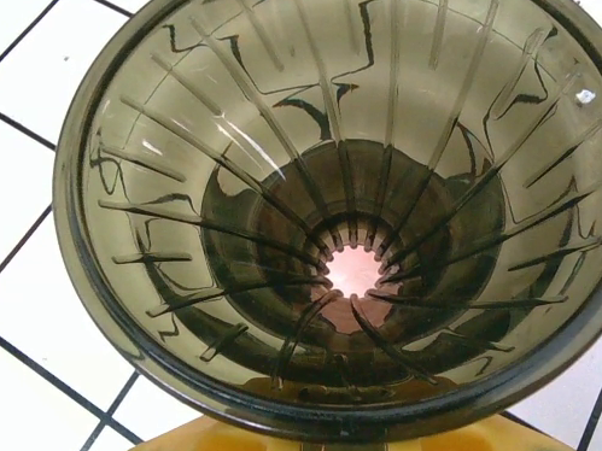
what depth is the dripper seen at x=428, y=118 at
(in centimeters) 12.9 cm
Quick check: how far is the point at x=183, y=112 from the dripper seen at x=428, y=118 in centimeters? 6.5 cm
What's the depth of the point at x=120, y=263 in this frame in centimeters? 8.7 cm
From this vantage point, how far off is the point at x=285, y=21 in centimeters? 11.5 cm
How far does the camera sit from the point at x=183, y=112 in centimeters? 11.4 cm
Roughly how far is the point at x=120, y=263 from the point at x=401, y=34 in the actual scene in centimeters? 8.4 cm
